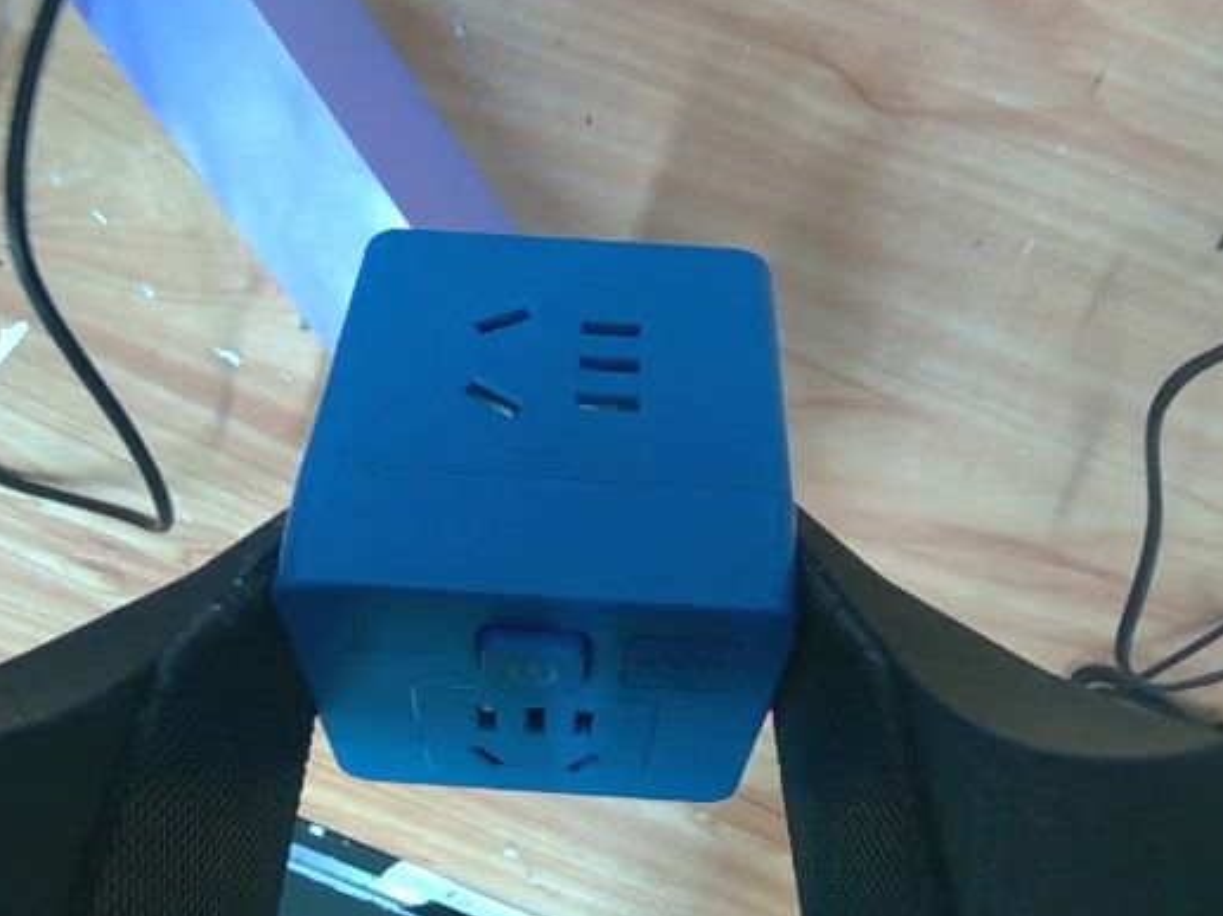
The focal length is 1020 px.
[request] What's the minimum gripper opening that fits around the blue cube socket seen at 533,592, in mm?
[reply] 57 mm
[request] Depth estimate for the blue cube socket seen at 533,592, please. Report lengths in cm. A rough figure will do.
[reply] 11 cm
